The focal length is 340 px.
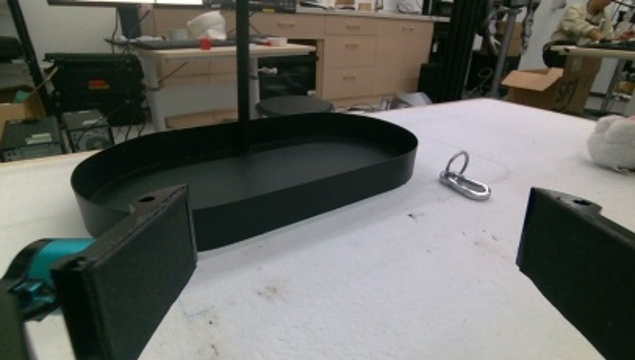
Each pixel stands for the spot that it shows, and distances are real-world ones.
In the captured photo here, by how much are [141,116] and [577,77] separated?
9.528 feet

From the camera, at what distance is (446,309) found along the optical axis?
173mm

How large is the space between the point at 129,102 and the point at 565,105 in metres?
2.902

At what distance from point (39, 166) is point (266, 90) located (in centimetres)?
257.5

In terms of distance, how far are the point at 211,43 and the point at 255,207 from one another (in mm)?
1501

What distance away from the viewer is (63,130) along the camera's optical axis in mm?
1363

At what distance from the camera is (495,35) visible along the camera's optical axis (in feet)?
11.029

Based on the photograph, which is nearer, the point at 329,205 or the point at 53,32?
the point at 329,205

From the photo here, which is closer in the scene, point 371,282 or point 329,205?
point 371,282

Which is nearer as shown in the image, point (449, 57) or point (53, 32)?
point (449, 57)

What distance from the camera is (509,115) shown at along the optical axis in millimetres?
561

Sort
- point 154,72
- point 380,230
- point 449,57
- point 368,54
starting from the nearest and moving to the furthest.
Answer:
point 380,230
point 449,57
point 154,72
point 368,54

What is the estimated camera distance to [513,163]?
0.362 meters

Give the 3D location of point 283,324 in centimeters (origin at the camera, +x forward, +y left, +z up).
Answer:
(16.0, 1.6, -6.9)

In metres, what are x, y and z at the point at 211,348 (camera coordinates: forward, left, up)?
(0.148, 0.046, -0.073)

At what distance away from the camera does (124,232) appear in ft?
0.211

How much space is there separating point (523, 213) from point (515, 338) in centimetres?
13.7

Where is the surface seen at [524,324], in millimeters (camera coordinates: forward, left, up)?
(165, -103, -72)

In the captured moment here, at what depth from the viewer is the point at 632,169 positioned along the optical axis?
35.2 centimetres

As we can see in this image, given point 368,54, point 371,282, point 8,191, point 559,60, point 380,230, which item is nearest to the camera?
point 371,282

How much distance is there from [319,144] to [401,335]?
0.257m

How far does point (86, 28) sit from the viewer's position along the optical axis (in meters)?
2.390

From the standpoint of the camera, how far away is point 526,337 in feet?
0.520
